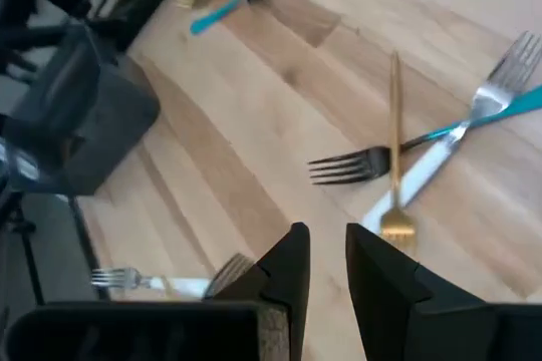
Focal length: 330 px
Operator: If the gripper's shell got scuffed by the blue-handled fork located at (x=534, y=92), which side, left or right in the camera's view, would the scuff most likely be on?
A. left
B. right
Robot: B. right
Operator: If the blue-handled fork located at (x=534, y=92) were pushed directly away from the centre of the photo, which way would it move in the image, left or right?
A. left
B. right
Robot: B. right
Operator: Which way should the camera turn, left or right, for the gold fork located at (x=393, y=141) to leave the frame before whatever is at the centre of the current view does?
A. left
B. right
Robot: A. left
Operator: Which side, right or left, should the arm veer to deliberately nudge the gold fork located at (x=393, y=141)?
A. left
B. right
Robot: B. right
